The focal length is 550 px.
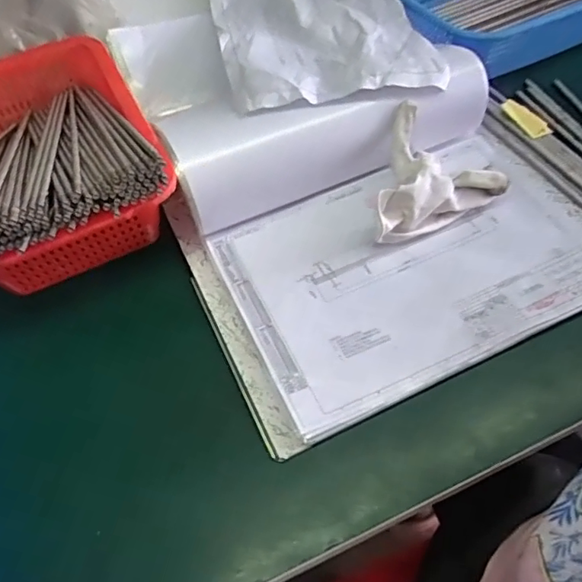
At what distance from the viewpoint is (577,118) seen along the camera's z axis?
55.3 centimetres

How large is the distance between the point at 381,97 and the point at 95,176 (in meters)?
0.25

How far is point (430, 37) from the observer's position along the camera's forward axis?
1.828 feet

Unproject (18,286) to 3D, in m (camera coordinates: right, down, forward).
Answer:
(-0.228, -0.004, 0.464)

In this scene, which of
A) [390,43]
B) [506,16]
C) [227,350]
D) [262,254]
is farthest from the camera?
[506,16]

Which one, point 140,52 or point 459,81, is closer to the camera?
point 459,81

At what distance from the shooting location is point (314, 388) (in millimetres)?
411

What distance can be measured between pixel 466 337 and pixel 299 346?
0.13m

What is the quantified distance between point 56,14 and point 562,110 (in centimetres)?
53.6

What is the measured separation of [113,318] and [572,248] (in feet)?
1.35

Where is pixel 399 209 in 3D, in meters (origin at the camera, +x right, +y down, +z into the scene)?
(0.091, -0.068, 0.467)

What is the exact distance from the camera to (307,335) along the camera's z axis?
0.44 meters

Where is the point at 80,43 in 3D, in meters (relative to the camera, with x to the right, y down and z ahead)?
(-0.213, -0.250, 0.561)

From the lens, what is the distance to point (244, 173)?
49.3 centimetres

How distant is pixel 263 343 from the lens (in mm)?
435

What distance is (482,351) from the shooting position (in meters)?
0.42

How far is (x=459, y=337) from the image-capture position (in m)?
0.43

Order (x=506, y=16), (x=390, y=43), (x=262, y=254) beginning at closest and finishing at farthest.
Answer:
1. (x=262, y=254)
2. (x=390, y=43)
3. (x=506, y=16)

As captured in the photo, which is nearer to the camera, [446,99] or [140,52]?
[446,99]

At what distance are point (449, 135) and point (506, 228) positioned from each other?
118mm

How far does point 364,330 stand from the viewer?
1.436 feet

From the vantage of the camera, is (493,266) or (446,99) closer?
(493,266)

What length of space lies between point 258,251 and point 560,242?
25.8 cm
